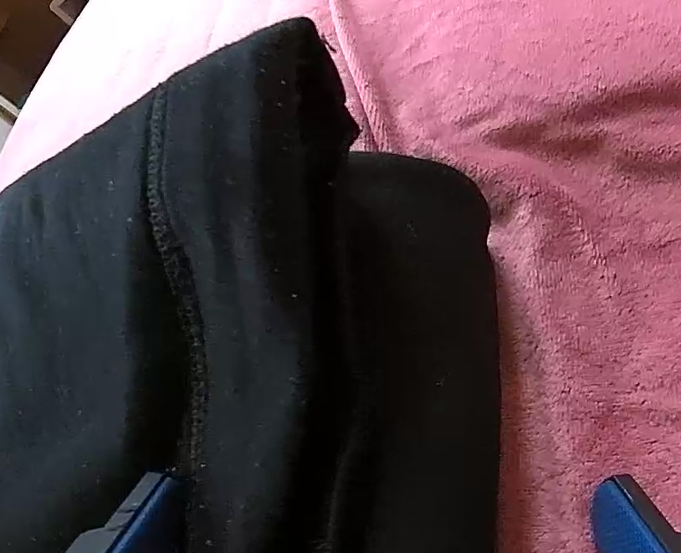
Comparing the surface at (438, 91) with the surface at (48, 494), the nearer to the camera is the surface at (48, 494).
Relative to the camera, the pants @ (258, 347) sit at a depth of 10 cm.
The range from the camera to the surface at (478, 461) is 11 cm.
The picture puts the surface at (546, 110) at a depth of 15 cm.
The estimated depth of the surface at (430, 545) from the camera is 10 cm.
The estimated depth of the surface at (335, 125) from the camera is 11 cm.
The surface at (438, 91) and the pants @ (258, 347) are 12 cm apart.
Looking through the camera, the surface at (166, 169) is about 11 cm away.
